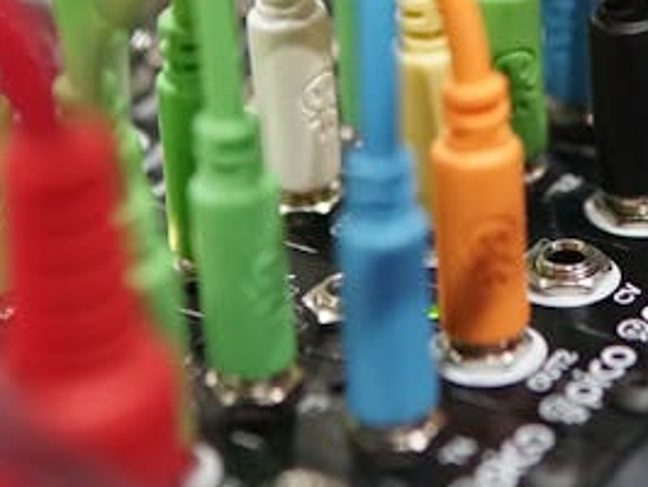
Query: Do you know how wide the green cable plug near (239,254) is?
Result: Somewhere near 0.8 centimeters.
Query: What gripper opening do I need for the blue cable plug near (386,290)?
Result: Close to 0.7 centimeters.
